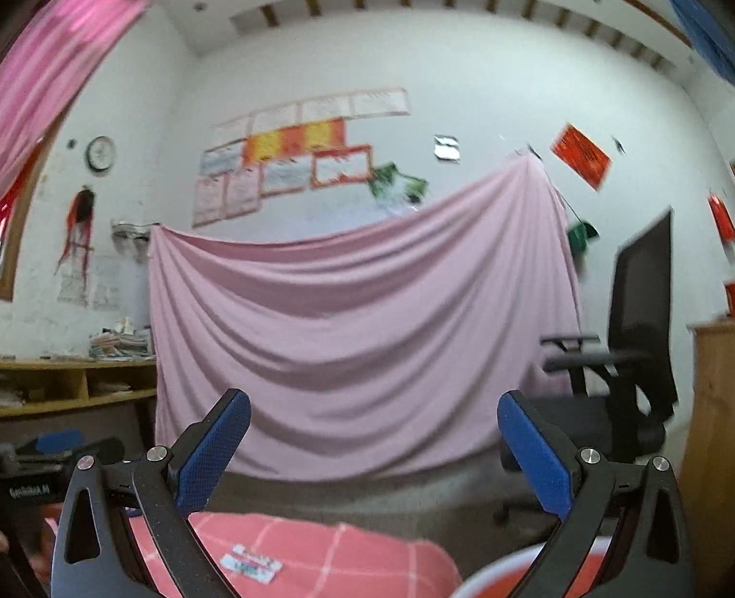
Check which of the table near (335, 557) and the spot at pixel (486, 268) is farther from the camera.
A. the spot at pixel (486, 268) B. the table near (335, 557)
A.
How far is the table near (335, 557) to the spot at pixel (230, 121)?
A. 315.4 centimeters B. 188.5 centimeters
B.
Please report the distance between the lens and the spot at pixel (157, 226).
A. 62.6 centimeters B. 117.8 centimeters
B.
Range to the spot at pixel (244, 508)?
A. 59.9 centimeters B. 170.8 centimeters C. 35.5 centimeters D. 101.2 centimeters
D.
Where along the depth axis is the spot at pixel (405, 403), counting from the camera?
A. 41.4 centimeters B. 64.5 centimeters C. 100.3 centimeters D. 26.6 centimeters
C.
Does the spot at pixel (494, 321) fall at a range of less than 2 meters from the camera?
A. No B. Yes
B.
